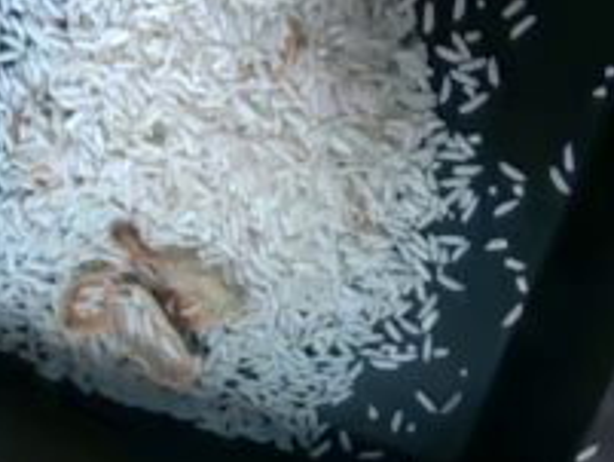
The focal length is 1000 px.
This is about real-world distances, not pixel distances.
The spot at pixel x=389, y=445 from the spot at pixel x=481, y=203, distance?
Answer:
2.5 in.
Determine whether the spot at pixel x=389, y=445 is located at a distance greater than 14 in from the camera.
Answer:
No.
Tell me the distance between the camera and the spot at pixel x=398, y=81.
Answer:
8.6 in.
